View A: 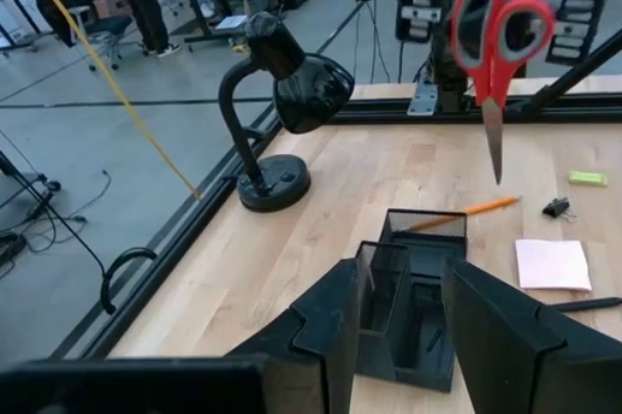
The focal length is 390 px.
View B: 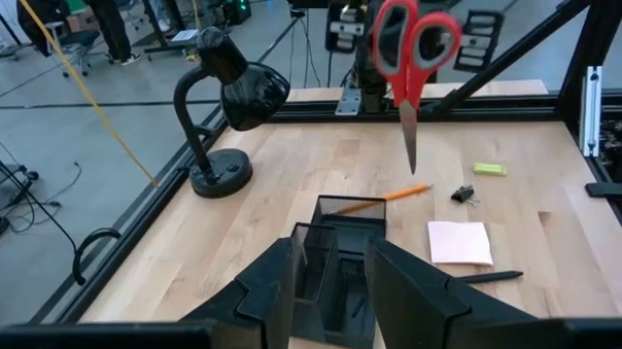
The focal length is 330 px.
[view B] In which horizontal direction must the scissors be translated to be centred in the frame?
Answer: Left.
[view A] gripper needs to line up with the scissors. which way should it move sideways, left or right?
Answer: Right.
